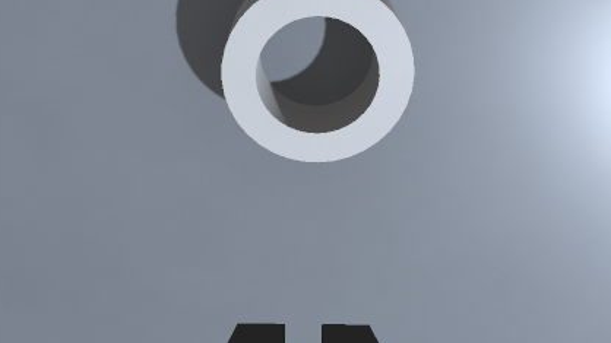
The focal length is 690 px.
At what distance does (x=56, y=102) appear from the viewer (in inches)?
7.98

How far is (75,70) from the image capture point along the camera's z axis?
7.79 inches

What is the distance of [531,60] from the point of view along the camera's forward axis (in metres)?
0.197

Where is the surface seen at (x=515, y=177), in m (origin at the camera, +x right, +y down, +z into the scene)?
(0.064, 0.002, 0.215)

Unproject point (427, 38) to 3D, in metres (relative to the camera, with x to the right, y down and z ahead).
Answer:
(0.034, -0.037, 0.194)

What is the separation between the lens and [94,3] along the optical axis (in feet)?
0.619

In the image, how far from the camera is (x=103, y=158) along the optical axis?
21.2 cm

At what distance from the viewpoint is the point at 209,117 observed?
205mm

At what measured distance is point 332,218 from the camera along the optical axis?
0.728 ft

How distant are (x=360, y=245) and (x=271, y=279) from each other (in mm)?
33

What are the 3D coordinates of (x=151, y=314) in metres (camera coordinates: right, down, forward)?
(-0.054, 0.050, 0.241)

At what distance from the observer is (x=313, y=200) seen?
0.219 metres

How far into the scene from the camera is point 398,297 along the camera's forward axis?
0.237 m
